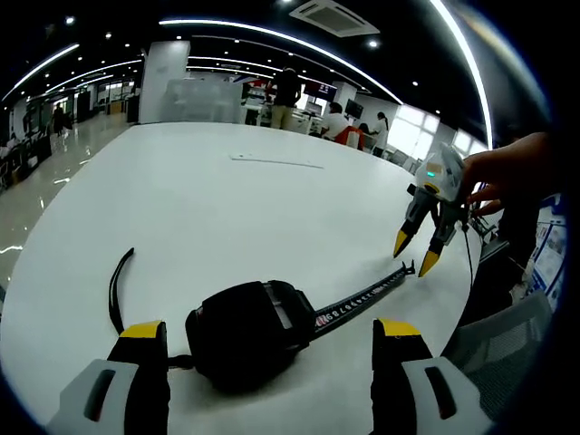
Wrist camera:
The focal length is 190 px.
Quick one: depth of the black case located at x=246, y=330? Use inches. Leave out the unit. 3.5
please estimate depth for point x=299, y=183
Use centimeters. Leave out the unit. 41.3
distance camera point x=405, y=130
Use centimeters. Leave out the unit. 454.8
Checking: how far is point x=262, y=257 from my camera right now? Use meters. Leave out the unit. 0.229
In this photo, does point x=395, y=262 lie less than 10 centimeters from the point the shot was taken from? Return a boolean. False
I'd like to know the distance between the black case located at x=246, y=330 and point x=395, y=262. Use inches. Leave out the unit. 11.2
